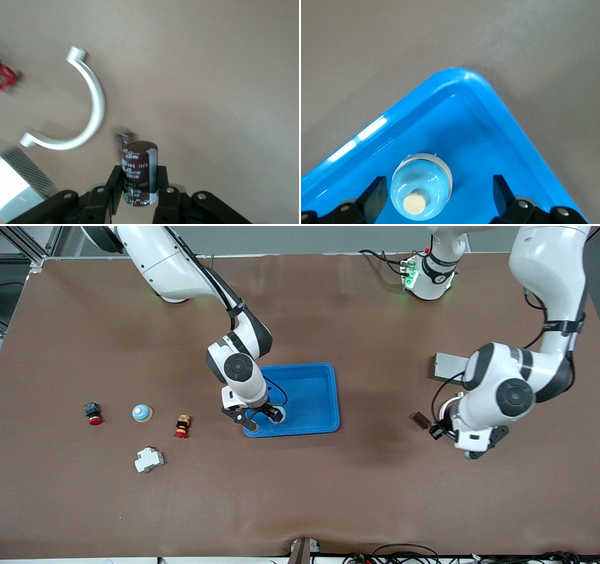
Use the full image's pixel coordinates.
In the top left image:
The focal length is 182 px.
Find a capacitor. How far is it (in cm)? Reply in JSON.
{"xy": [138, 172], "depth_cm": 14.0}
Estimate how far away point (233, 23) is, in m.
0.267
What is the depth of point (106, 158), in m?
0.331
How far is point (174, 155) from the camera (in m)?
0.319
